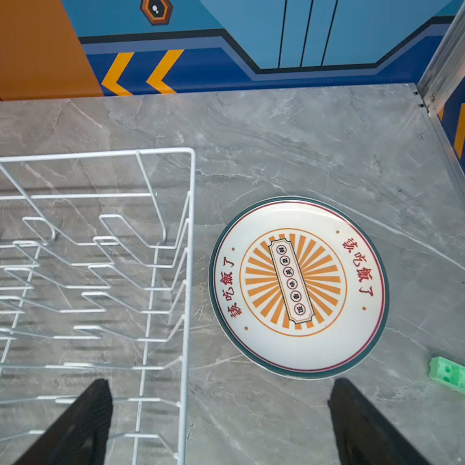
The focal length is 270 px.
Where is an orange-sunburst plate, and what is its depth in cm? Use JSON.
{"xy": [297, 281], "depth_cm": 28.9}
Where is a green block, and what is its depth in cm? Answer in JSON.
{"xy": [449, 373], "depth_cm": 26.5}
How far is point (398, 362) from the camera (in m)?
0.28
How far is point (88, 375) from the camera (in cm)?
28.9
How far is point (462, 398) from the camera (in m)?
0.26
